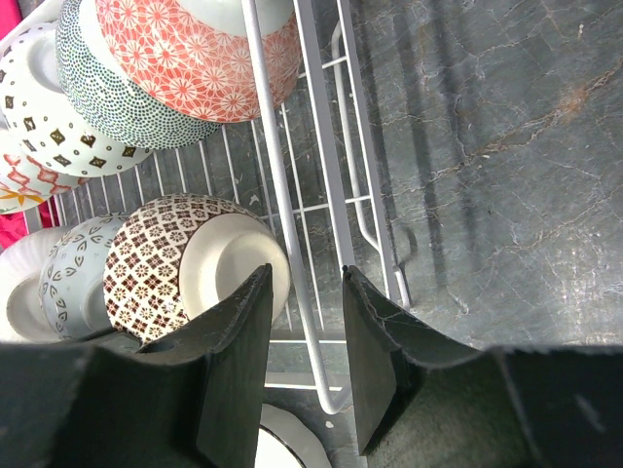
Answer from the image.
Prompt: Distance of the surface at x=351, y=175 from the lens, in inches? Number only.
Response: 9.7

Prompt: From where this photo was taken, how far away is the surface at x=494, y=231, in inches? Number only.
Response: 9.4

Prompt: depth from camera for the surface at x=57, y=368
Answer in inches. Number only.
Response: 1.3

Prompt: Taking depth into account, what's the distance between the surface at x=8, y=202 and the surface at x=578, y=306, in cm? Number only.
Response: 47.0

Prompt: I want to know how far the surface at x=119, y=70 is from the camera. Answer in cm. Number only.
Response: 20.4

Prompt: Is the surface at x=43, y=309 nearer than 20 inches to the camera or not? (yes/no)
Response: Yes

